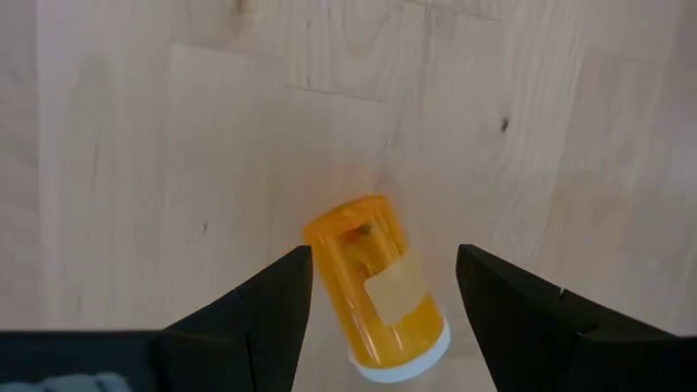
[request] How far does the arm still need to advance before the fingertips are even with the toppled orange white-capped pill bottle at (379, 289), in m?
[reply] 0.018 metres
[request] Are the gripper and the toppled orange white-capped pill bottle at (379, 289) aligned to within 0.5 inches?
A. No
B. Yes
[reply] A
